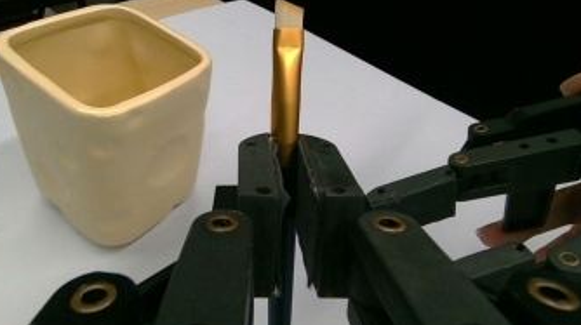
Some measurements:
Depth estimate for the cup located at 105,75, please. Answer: 238 millimetres
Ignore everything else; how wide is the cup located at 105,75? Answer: 104 millimetres
